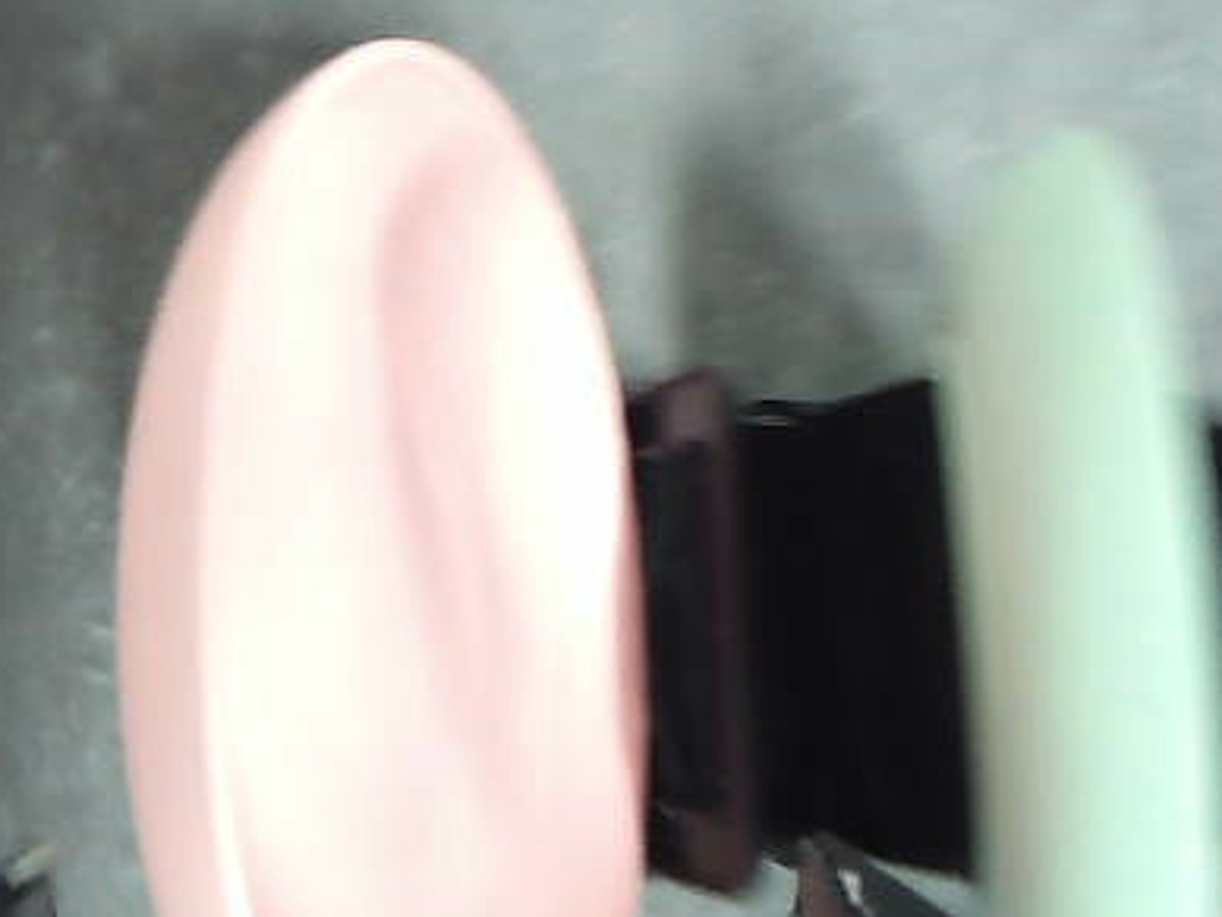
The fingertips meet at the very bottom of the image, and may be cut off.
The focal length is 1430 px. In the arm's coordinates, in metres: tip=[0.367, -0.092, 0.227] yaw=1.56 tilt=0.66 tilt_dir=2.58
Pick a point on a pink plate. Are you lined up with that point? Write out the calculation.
Pink plate: pixel (382, 641)
Spot straight below the gripper: (92, 849)
Gap right in the picture ≈ 0.041 m
Gap up in the picture ≈ 0.038 m
Picture right, in the arm's axes = (cos(yaw), sin(yaw)) = (cos(1.56), sin(1.56)) = (0.011, 1.000)
Picture up, in the arm's axes = (-sin(yaw), cos(yaw)) = (-1.000, 0.011)
Move = gap right × picture right + gap up × picture up = 0.041 × (0.011, 1.000) + 0.038 × (-1.000, 0.011) = (-0.038, 0.041) m
Target = tip + move = (0.367, -0.092) + (-0.038, 0.041) = (0.329, -0.051) m
Length of the move = √((-0.038)² + 0.041²) = 0.056 m
Lined up (within 0.02 m)? 0.056 ≥ 0.02, so no
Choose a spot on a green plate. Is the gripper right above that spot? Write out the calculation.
Green plate: pixel (1088, 578)
Spot straight below the gripper: (92, 849)
Gap right in the picture ≈ 0.122 m
Gap up in the picture ≈ 0.040 m
Picture right, in the arm's axes = (cos(yaw), sin(yaw)) = (cos(1.56), sin(1.56)) = (0.011, 1.000)
Picture up, in the arm's axes = (-sin(yaw), cos(yaw)) = (-1.000, 0.011)
Move = gap right × picture right + gap up × picture up = 0.122 × (0.011, 1.000) + 0.040 × (-1.000, 0.011) = (-0.039, 0.122) m
Target = tip + move = (0.367, -0.092) + (-0.039, 0.122) = (0.328, 0.030) m
Length of the move = √((-0.039)² + 0.122²) = 0.128 m
Lined up (within 0.02 m)? 0.128 ≥ 0.02, so no
